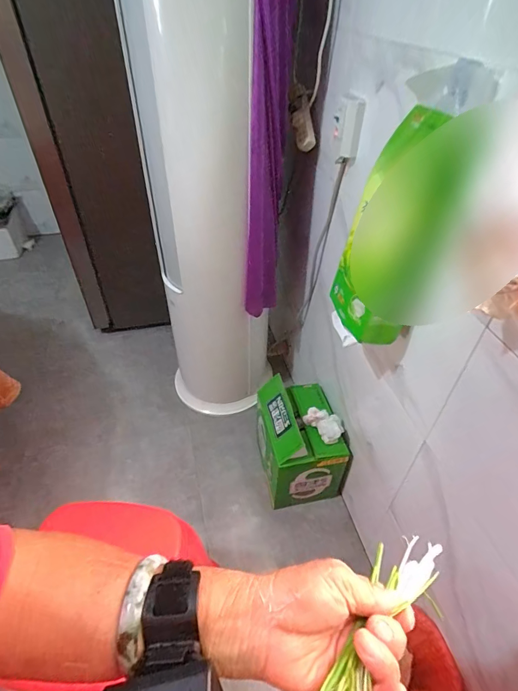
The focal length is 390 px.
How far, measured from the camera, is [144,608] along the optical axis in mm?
253

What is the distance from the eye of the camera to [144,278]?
1683 mm

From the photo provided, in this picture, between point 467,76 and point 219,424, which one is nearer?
point 467,76

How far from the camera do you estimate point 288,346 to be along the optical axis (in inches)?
60.69

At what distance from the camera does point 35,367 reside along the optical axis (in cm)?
170.4

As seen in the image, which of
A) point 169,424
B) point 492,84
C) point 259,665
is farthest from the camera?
point 169,424

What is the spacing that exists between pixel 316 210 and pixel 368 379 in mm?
496

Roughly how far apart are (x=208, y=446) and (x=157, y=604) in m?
1.164

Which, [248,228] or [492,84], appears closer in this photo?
[492,84]

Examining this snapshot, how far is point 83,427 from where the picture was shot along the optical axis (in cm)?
144.5

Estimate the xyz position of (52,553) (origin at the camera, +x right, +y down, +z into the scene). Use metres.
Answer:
(-0.145, 0.145, 0.273)

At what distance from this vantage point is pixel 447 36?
0.940 m

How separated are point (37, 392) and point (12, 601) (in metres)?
1.548

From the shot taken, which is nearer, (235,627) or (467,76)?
(235,627)

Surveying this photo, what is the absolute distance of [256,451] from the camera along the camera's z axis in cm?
138.7

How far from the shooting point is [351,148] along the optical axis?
854 mm

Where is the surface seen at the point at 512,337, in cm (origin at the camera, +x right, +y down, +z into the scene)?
(34.6, -1.1, 53.3)

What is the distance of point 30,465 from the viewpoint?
4.397 ft

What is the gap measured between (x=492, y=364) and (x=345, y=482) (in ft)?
2.371

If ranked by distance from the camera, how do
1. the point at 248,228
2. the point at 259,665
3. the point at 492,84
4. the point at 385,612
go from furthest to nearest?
the point at 248,228
the point at 492,84
the point at 385,612
the point at 259,665

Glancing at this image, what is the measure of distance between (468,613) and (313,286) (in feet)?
2.952

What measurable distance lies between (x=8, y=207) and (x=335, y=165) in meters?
1.670

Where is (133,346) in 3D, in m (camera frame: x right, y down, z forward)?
(-0.558, 0.004, 1.740)
